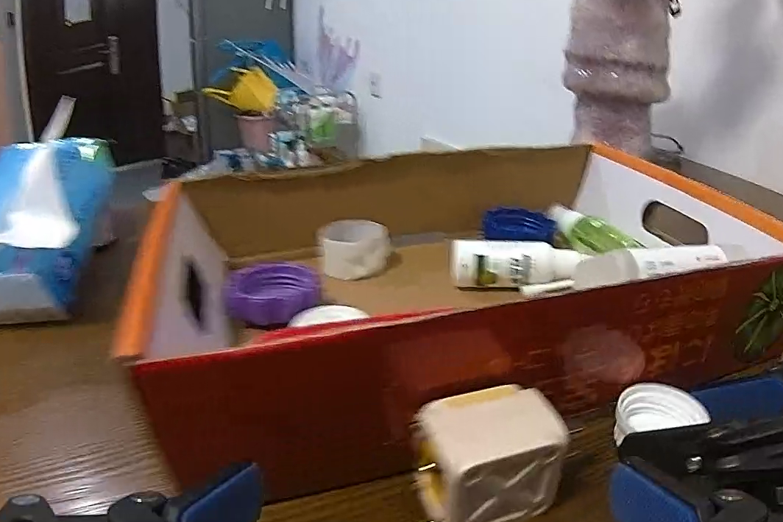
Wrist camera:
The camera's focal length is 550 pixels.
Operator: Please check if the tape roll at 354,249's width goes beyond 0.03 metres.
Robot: yes
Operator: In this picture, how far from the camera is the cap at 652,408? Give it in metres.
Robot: Its depth is about 0.212 metres.
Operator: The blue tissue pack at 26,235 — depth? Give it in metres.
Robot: About 0.266 metres from the camera.
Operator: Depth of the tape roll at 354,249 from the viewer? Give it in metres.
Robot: Estimated at 0.343 metres.
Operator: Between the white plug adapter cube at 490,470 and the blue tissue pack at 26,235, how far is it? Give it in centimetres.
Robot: They're about 30.6 centimetres apart.
